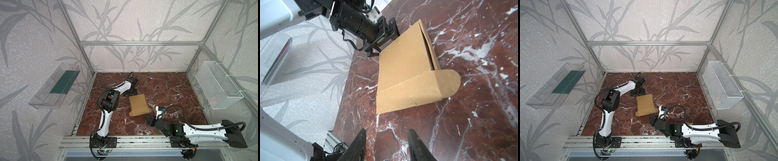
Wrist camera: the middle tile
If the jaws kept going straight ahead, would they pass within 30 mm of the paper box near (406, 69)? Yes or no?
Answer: No
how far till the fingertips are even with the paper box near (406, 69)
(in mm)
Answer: 131 mm ahead.
